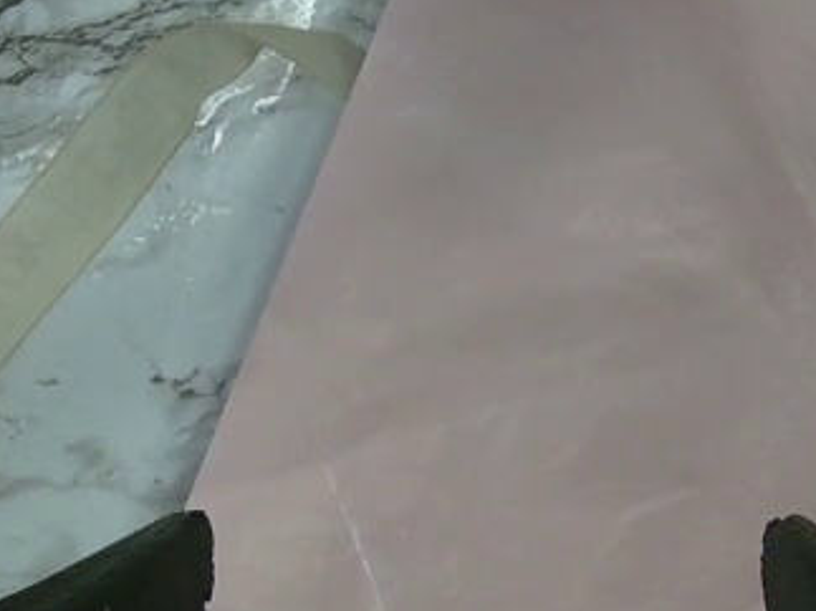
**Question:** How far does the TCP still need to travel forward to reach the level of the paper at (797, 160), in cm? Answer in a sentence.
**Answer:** The axial distance from the jaws to the paper at (797, 160) is 18.3 cm.

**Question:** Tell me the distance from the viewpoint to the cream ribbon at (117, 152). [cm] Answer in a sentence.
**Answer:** The cream ribbon at (117, 152) appears at a camera distance of 28.7 cm.

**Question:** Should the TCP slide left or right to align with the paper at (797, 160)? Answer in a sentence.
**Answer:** With the gripper as reference, the paper at (797, 160) sits to the right.

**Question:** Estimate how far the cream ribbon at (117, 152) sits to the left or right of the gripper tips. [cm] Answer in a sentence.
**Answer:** The horizontal offset in the image from the tool tip to the cream ribbon at (117, 152) is 11.2 cm to the left.

